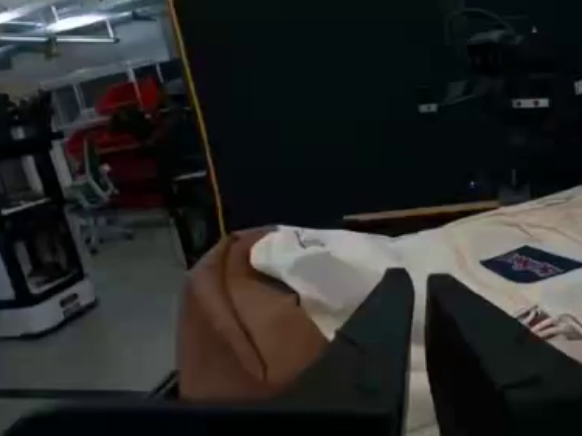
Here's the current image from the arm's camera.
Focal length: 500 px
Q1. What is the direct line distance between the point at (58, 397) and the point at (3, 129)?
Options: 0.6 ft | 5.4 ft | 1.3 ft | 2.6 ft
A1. 5.4 ft

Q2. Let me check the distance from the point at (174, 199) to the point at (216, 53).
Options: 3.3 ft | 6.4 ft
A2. 6.4 ft

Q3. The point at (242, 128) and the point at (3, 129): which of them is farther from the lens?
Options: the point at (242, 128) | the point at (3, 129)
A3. the point at (3, 129)

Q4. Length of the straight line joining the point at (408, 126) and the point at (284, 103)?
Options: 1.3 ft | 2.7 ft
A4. 1.3 ft

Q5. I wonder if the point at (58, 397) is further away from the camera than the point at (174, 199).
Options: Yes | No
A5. No

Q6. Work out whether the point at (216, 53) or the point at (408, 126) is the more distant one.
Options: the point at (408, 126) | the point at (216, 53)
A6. the point at (216, 53)

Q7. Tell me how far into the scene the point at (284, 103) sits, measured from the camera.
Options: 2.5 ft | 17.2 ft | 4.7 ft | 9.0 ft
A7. 4.7 ft

